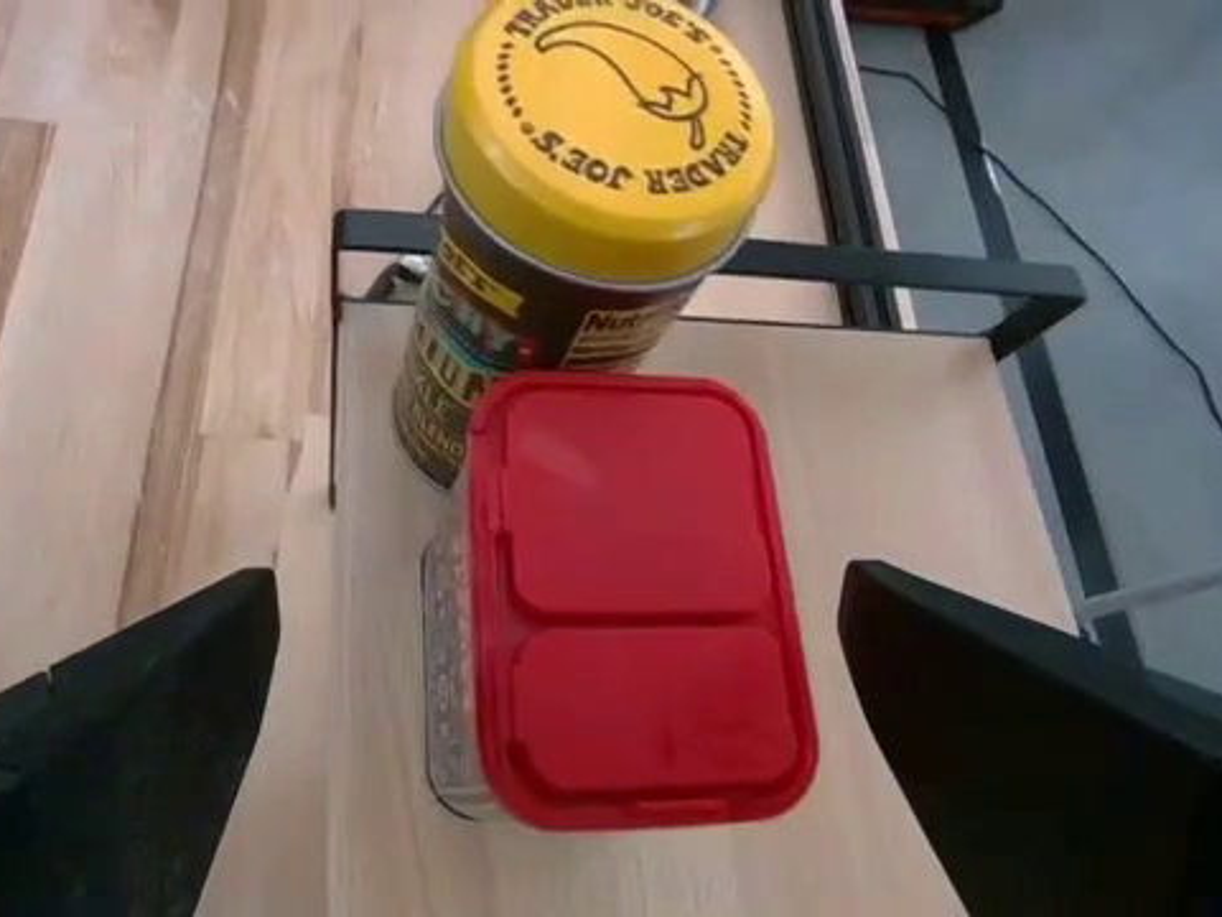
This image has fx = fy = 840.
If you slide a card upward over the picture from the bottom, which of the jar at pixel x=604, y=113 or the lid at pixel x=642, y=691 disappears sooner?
The lid.
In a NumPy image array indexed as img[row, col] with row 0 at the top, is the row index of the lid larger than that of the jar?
Yes.
